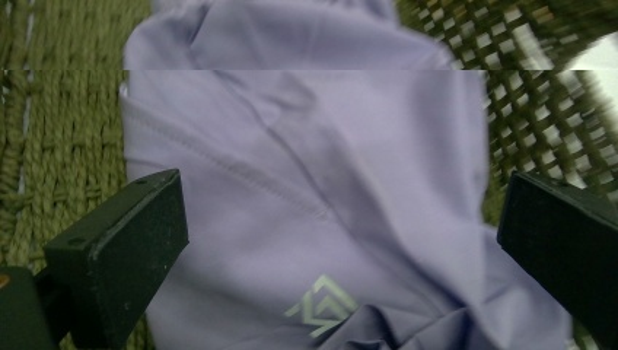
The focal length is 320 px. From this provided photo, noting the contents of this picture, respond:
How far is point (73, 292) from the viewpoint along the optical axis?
2.42 inches
